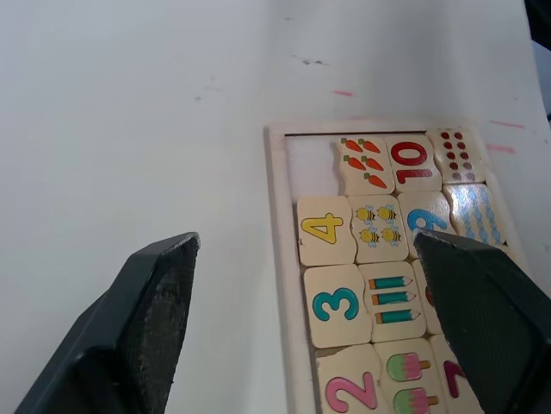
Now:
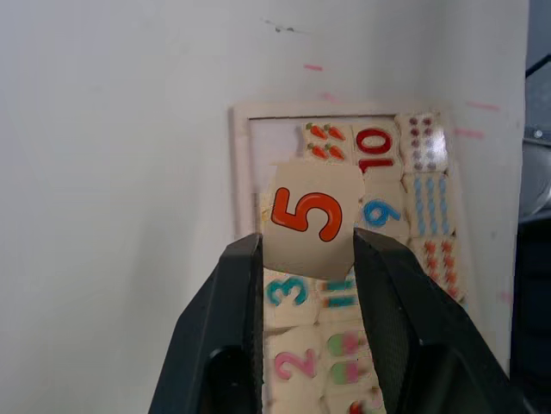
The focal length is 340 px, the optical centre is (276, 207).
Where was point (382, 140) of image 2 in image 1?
[417, 152]
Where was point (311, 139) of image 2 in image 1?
[346, 152]
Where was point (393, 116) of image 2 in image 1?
[424, 132]
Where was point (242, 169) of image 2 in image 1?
[280, 181]
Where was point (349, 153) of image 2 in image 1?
[386, 165]
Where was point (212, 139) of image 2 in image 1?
[249, 154]
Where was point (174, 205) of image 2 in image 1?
[211, 216]
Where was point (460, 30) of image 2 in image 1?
[473, 63]
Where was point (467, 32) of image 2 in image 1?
[480, 64]
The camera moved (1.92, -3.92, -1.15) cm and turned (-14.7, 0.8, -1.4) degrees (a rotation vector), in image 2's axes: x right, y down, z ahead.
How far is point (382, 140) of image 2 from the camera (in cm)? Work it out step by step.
Match in image 1: (417, 152)
Lens distortion: small
With the camera's turn undone = (417, 152) rotated by (14.7, -0.8, 1.4) degrees = (425, 61)
Parallax in y = 61 - 140 = -79 px
Pixels from centre = 61 - 207 = -146 px
Depth = (focal length · move down - pixels from centre · move ahead) / parallax = (340 · (-3.92) - (-146) · (-1.15)) / (-79) = (-1332.8 - 167.9) / (-79) = -1500.7 / (-79) = 19.0 cm
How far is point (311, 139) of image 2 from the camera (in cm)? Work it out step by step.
Match in image 1: (346, 152)
Lens distortion: small
With the camera's turn undone = (346, 152) rotated by (14.7, -0.8, 1.4) degrees = (349, 59)
Parallax in y = 59 - 139 = -80 px
Pixels from centre = 59 - 207 = -148 px
Depth = (focal length · move down - pixels from centre · move ahead) / parallax = (340 · (-3.92) - (-148) · (-1.15)) / (-80) = (-1332.8 - 170.2) / (-80) = -1503 / (-80) = 18.8 cm
